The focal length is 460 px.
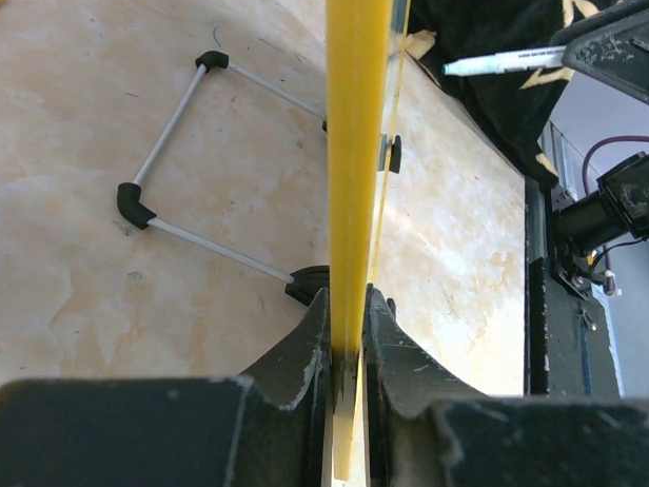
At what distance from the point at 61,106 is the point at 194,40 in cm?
12.2

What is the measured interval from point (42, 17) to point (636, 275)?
2.570 ft

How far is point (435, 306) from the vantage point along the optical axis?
1.152 feet

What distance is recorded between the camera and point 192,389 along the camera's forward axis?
0.116ft

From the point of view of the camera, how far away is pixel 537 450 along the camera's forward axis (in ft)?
0.10

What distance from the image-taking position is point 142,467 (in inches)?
1.23

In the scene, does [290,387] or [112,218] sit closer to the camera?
[290,387]

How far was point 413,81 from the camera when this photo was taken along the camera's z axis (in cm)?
52.5

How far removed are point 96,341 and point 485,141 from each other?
50.9 centimetres

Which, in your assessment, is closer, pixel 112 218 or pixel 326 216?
pixel 112 218

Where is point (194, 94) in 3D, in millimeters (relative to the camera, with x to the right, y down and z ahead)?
(-86, -99, 305)

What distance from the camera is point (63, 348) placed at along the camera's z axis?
192mm

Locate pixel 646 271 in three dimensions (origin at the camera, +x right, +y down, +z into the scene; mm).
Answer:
(526, 46, 711)

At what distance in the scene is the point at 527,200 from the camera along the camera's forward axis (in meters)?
0.56

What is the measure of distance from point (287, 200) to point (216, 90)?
3.66 inches

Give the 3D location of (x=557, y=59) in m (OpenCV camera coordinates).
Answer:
(0.128, -0.101, 0.241)

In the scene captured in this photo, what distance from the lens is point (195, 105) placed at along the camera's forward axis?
0.30 metres

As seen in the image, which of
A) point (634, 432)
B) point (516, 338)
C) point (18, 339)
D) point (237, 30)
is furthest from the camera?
point (516, 338)

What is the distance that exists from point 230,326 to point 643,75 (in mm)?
264

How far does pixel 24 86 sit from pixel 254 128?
0.14 m

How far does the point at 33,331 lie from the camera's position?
0.19 m

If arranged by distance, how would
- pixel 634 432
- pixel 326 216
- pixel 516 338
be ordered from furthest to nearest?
pixel 516 338 > pixel 326 216 > pixel 634 432

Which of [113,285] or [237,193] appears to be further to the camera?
[237,193]
